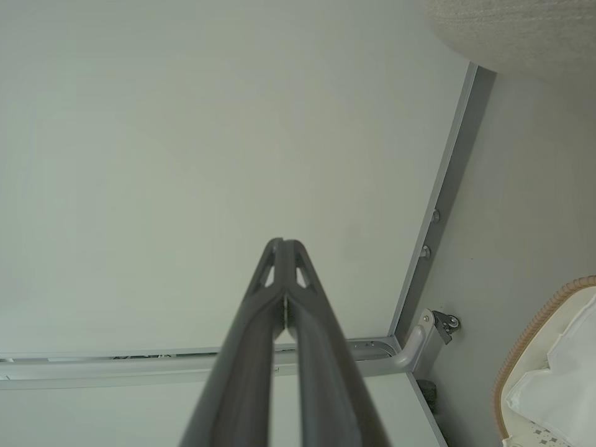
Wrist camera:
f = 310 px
Q: What distance is there between the seat at [548, 31] and the point at [78, 314]? In inches, please. Answer in JSON.
A: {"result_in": 38.4}
Q: How far is the seat at [548, 31] from where the picture was taken? In inches, please. Answer in JSON.
A: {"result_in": 7.2}
Q: Could you estimate how far the basket at [536, 329] is from the camera? In inches, please. Answer in JSON.
A: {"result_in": 15.1}
Q: How far into the scene is the point at [40, 342], counting from the camera? In inches, please. Answer in JSON.
A: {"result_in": 30.3}
Q: Check whether the point at [106, 231] lies at a greater depth than the point at [78, 314]. Answer in JSON.
A: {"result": false}
